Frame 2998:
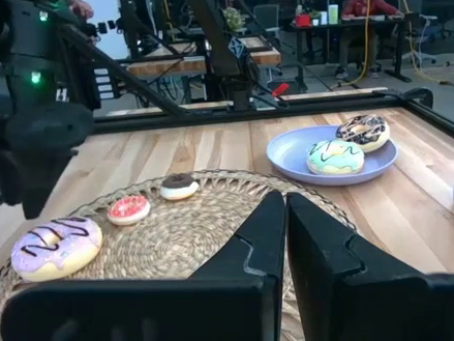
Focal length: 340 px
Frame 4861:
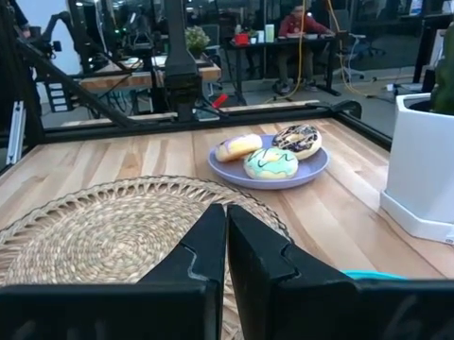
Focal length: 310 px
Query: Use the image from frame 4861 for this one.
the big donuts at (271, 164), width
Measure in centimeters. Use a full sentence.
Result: To grasp the big donuts at (271, 164), the gripper must open about 8.4 centimeters.
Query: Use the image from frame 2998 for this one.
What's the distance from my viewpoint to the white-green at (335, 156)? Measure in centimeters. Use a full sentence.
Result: From the lens, the white-green at (335, 156) is about 46.9 centimeters away.
